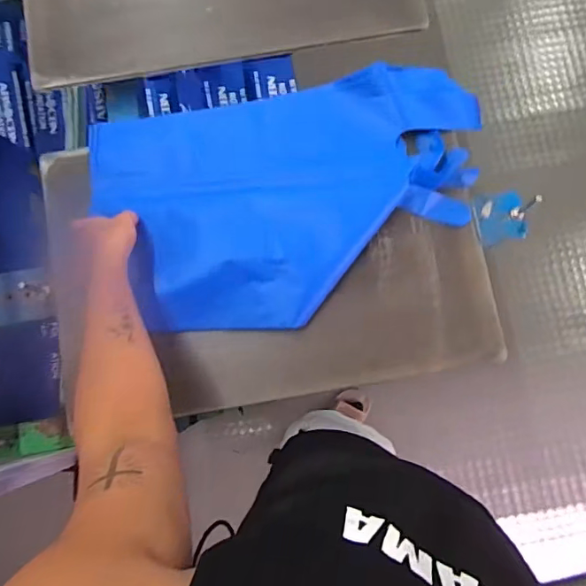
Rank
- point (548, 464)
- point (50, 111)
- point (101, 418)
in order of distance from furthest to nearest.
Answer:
point (50, 111)
point (548, 464)
point (101, 418)

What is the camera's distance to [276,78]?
5.217 feet

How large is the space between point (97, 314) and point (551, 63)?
1829mm

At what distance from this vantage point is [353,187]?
0.715m

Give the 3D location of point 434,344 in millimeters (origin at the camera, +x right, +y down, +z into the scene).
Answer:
(196, 72, 699)

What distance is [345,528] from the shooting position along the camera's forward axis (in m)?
0.323

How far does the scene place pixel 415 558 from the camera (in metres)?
0.320

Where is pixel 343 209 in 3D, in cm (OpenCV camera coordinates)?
(7.2, -11.8, 71.0)

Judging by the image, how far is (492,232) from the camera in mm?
726

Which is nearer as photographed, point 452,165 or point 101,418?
point 101,418

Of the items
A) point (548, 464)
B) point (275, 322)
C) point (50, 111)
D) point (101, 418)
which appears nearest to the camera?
point (101, 418)

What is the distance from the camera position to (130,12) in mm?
788

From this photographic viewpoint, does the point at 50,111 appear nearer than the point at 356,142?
No

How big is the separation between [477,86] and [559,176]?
1.256ft

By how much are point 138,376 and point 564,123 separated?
1.622m

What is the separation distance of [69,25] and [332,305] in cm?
59.2

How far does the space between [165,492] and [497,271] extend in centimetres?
140.9

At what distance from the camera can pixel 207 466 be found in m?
1.383

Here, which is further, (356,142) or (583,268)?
(583,268)

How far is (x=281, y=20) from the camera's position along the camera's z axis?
0.878 meters

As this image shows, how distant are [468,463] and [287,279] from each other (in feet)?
3.326

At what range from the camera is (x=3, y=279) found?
71.6 cm

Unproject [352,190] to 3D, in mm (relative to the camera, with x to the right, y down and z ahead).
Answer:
(85, -145, 713)
